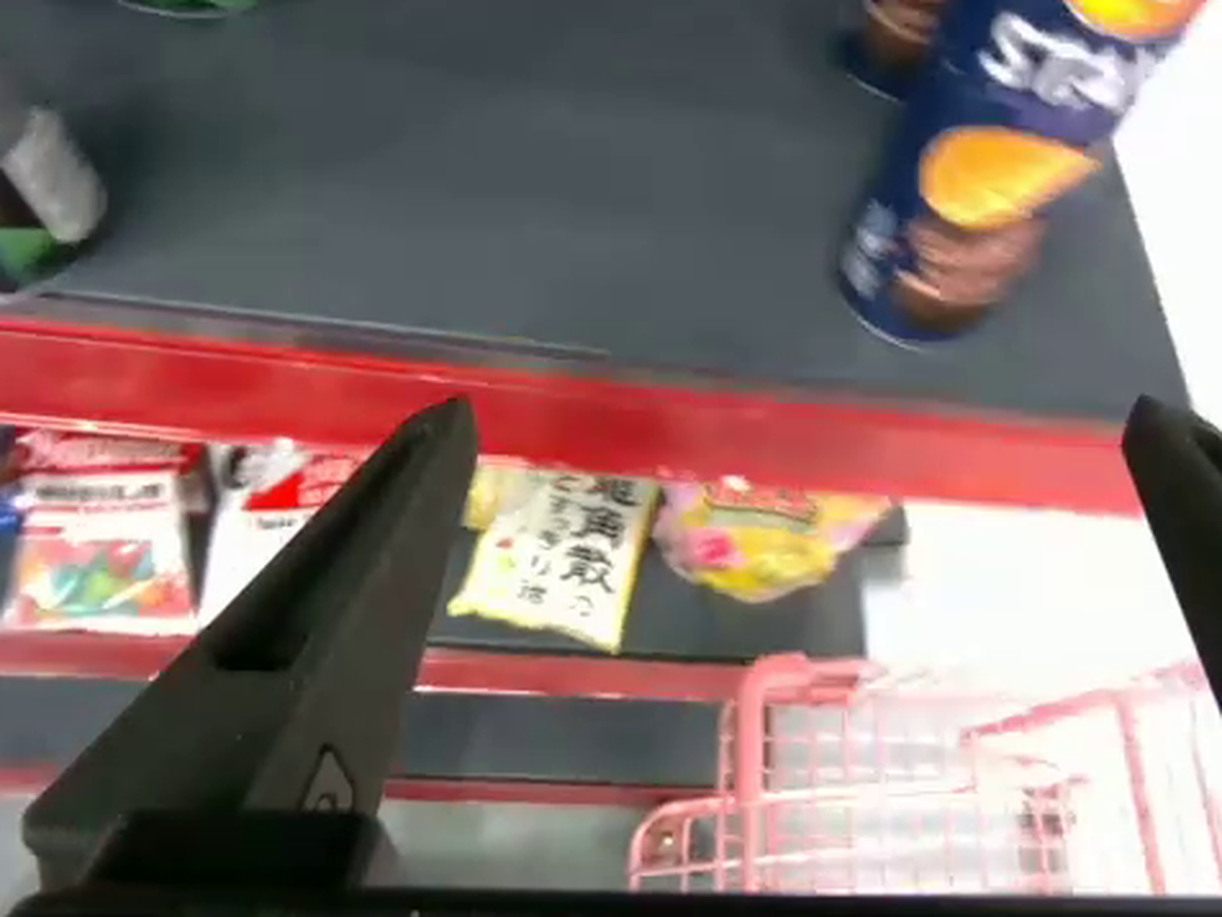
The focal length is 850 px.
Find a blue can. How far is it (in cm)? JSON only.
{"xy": [1046, 57], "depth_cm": 22.0}
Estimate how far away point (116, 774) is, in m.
0.067
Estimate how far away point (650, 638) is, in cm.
67.4
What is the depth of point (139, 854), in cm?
6.1
